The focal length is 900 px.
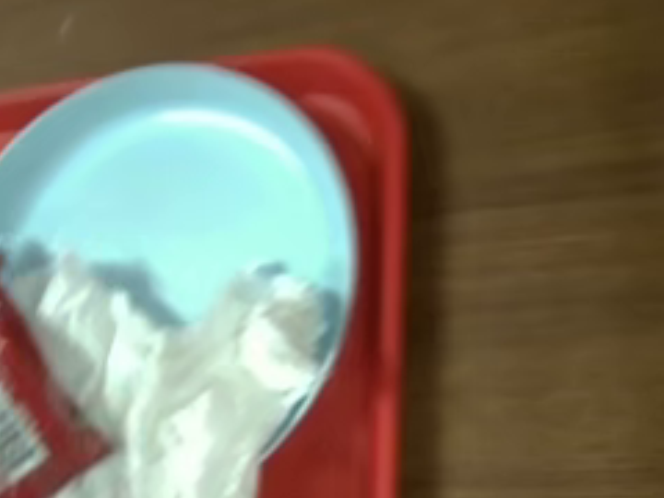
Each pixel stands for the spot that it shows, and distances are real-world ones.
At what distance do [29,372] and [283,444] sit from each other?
96 mm

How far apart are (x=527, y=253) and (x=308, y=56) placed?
4.57 inches

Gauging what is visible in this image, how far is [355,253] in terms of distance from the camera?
317mm

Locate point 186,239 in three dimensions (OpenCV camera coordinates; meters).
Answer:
(-0.059, -0.003, 0.362)

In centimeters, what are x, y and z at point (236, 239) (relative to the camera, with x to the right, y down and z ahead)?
(-3.8, -0.3, 35.4)

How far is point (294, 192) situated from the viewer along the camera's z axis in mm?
348

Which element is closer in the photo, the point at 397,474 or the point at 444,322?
the point at 397,474

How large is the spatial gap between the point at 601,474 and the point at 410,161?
5.32 inches

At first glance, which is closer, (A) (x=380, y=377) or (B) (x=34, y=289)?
(A) (x=380, y=377)

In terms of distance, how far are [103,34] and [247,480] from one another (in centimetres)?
23.5

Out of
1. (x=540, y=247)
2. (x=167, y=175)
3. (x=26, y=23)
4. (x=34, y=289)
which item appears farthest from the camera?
(x=26, y=23)

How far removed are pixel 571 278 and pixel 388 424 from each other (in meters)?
0.081

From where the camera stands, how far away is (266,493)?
0.318 m

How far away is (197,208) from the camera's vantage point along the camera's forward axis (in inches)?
14.37

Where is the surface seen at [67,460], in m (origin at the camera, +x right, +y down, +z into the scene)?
(-0.095, 0.076, 0.315)

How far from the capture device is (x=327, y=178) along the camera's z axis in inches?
13.07

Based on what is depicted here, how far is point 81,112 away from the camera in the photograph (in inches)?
15.14

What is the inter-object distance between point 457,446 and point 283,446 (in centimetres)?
6.3

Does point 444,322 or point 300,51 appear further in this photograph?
point 300,51

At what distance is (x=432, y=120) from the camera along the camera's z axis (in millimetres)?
351

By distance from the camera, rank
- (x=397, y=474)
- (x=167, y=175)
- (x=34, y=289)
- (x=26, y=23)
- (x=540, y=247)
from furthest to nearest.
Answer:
(x=26, y=23)
(x=167, y=175)
(x=34, y=289)
(x=540, y=247)
(x=397, y=474)

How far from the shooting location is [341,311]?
1.024ft

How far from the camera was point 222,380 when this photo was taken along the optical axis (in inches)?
11.76
